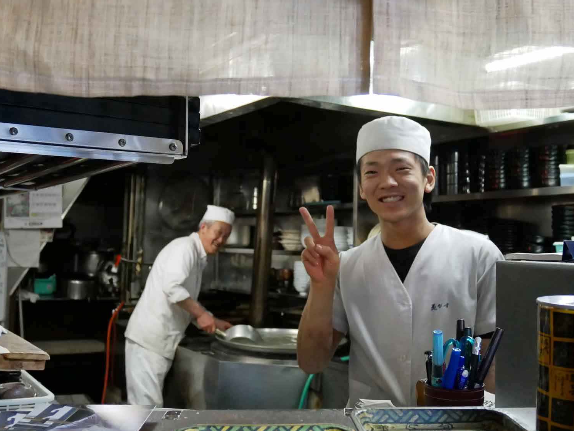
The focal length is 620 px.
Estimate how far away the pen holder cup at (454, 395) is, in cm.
143.1
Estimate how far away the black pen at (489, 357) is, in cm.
146.7
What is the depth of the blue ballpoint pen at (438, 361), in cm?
154.7
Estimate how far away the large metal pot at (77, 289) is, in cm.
653.1
